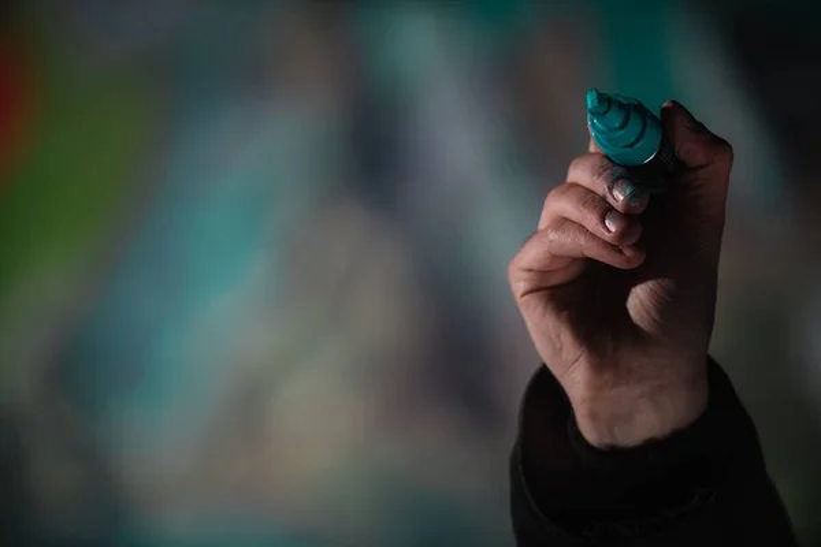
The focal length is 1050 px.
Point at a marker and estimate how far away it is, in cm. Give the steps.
Position in the image: (631, 138)
Edge pixels: (589, 89), (669, 182)
Apparent size = sqrt((669 - 589)^2 + (182 - 89)^2) = 123 px
Physical size: about 5.3 cm
Distance = focal length * physical size / apparent size = 1050 * 5.3 / 123 = 45.2 cm
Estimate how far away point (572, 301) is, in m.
0.531
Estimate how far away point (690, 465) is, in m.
0.502
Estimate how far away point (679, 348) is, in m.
0.515
